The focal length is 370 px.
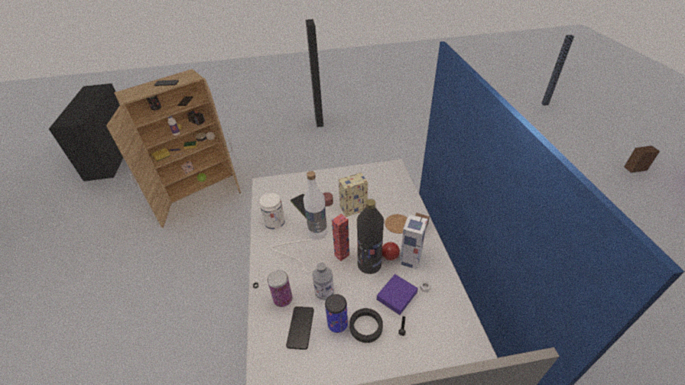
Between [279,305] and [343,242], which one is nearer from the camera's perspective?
[279,305]

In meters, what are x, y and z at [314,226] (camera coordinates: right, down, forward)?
(-0.105, 0.128, 1.378)

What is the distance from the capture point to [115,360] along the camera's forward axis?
2.044m

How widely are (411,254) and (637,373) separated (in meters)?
1.602

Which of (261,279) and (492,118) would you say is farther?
(261,279)

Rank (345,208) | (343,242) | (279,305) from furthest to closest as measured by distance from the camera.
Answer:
(345,208), (343,242), (279,305)

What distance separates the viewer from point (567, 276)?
0.891 meters

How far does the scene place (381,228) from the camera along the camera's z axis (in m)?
1.168

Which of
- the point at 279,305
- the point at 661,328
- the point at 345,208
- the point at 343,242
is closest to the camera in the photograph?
the point at 279,305

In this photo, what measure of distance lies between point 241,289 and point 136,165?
109.9 centimetres

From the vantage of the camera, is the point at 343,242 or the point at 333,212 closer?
the point at 343,242

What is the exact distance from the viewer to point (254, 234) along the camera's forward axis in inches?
57.61

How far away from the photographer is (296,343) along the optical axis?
1115 millimetres

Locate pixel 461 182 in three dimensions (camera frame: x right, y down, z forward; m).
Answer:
(0.461, -0.040, 1.425)

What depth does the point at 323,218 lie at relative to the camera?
1.368m

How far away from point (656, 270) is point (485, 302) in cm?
75.1

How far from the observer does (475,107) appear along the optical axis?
1230 millimetres

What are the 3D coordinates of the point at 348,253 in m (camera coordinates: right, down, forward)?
(0.024, 0.227, 1.357)

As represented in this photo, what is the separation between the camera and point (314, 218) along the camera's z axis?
1.350 metres

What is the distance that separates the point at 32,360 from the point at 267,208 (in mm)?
1828

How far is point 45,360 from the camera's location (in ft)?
6.755

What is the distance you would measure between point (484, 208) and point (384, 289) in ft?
1.444

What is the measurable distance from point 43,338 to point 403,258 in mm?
2238
